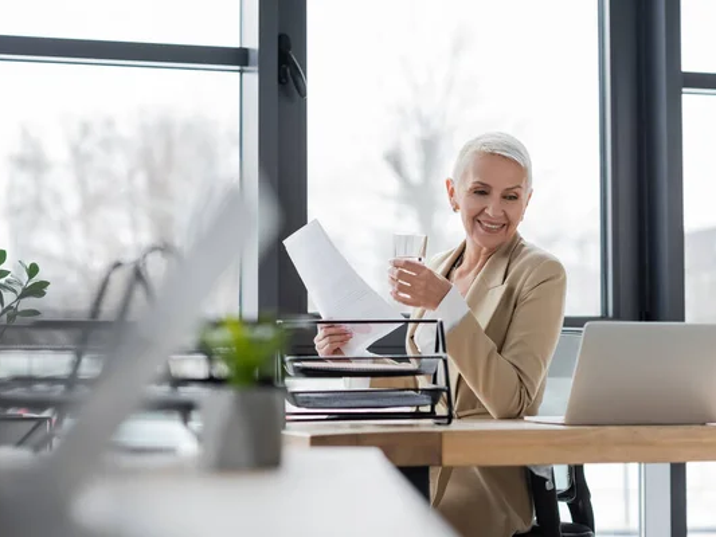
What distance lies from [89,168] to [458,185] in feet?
6.71

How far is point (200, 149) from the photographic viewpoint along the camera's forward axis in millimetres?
319

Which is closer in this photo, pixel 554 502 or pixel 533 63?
pixel 554 502

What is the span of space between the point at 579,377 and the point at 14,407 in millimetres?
1697

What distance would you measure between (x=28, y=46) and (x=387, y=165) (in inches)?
42.3

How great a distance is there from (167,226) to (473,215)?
84.3 inches

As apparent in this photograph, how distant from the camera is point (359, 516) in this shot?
21.9 inches

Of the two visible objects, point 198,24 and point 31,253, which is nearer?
point 31,253

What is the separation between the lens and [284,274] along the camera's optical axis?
9.65ft

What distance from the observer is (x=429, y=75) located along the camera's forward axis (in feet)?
10.3

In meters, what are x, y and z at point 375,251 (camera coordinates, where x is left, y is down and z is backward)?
(-0.05, -0.05, -3.06)

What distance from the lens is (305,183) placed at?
2.97 m

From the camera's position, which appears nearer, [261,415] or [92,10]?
[261,415]

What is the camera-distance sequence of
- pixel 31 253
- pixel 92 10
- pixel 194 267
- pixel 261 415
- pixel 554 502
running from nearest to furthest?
1. pixel 194 267
2. pixel 31 253
3. pixel 261 415
4. pixel 554 502
5. pixel 92 10

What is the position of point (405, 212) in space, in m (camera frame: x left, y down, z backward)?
(-0.14, -0.17, -3.09)

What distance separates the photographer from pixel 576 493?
240cm

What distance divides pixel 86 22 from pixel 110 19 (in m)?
0.07

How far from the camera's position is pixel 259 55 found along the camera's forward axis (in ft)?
9.20

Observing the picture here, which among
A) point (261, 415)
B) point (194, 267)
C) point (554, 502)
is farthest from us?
point (554, 502)

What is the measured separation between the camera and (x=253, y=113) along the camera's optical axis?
9.40 ft

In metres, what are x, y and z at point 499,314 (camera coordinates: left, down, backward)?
(-0.32, 0.11, -2.32)

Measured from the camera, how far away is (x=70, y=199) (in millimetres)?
438

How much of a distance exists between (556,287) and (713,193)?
4.13 feet
